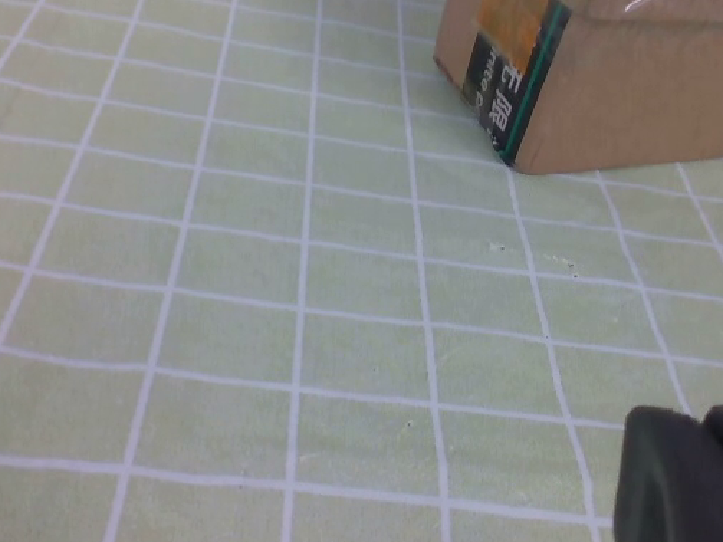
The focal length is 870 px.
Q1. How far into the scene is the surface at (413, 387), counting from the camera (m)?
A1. 0.299 m.

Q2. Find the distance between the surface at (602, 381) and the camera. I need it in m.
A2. 0.320 m.

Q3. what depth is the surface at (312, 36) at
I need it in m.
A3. 0.484 m.

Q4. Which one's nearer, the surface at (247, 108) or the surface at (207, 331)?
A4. The surface at (207, 331).

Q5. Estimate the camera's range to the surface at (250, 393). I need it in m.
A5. 0.284 m.

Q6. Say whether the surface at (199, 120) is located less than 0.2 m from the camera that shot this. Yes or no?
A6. No.

